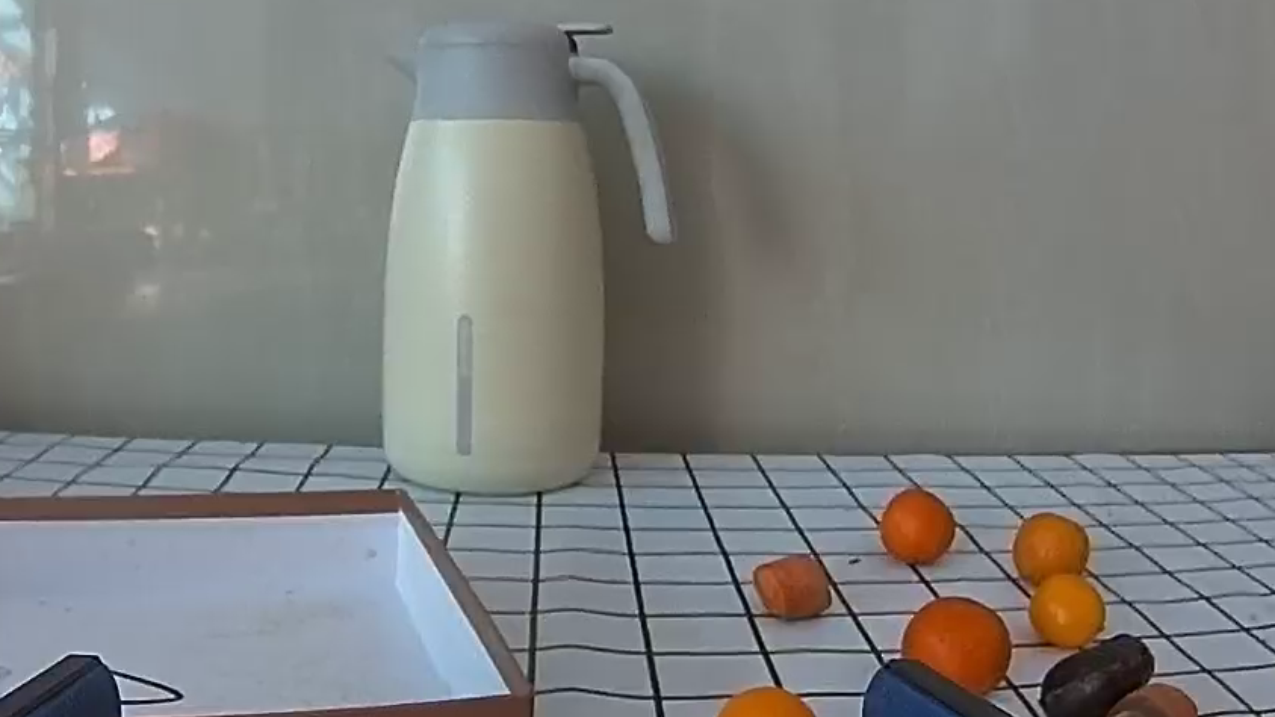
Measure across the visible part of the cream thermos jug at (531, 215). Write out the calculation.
Actual span ≈ 27.5 cm
Endpoints: (506, 492), (549, 25)
Span in pixels = √((549 − 506)² + (492 − 25)²) = 469 px
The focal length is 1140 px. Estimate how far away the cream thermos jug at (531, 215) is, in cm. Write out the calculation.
Depth = focal length × actual span ÷ span in pixels = 1140 × 27.5 ÷ 469 = 66.8 cm
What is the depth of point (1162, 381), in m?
0.77
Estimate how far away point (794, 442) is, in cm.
79.8
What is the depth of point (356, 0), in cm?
76.4
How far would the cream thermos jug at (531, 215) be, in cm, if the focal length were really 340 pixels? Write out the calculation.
Depth = focal length × actual span ÷ span in pixels = 340 × 27.5 ÷ 469 = 19.9 cm
